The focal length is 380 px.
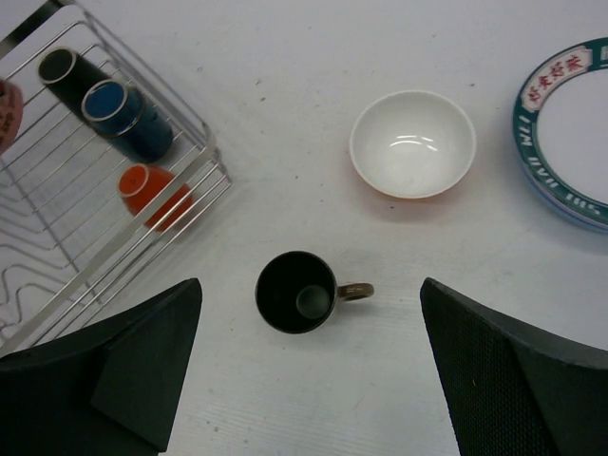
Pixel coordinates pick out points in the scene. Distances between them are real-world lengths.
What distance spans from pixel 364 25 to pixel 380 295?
34.2 centimetres

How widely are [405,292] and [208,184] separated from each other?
25.4 cm

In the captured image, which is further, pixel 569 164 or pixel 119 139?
pixel 119 139

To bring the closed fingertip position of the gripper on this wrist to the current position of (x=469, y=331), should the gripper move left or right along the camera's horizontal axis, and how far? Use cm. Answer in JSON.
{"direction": "right", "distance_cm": 4.6}

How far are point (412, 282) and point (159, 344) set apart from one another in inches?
11.56

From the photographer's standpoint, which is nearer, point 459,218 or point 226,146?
point 459,218

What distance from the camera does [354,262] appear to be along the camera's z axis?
15.07 inches

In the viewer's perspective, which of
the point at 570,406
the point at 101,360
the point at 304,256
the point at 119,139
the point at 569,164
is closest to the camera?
the point at 570,406

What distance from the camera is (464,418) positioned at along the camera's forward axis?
0.11m

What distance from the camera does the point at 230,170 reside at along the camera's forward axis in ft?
1.45

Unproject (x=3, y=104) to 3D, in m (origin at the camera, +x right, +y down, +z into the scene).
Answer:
(-0.270, -0.114, 0.323)

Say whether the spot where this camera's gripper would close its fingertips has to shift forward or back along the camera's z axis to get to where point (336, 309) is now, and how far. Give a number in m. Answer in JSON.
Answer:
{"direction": "forward", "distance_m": 0.222}

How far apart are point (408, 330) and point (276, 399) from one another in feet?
0.47

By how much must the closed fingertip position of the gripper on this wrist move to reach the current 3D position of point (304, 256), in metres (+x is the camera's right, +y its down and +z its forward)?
(-0.005, 0.000, 0.162)

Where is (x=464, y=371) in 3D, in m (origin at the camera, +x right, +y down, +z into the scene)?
(0.045, 0.040, 0.109)

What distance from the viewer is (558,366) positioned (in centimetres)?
6.7

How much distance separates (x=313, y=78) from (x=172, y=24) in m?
0.24

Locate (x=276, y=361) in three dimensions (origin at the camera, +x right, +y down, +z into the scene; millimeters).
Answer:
(-34, 125, 367)

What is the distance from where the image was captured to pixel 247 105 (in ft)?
1.53

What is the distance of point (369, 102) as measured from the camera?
0.44 meters

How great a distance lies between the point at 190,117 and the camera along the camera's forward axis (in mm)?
476

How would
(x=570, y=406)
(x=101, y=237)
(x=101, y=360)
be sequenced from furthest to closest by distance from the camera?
(x=101, y=237), (x=101, y=360), (x=570, y=406)

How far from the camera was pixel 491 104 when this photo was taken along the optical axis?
0.41 meters

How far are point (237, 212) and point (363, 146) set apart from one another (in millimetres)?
158

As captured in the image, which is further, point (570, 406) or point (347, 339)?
point (347, 339)

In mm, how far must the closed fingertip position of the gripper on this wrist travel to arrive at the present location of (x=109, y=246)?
239

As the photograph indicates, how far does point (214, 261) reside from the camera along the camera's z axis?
41.1 cm
